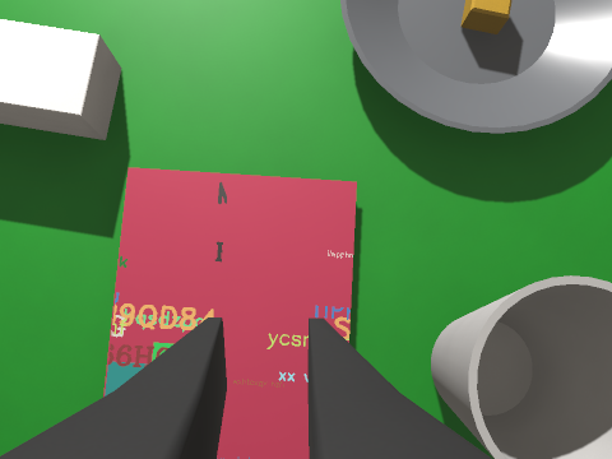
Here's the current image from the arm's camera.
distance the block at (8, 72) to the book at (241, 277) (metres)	0.15
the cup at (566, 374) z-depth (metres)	0.28
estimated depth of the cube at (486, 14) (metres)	0.32
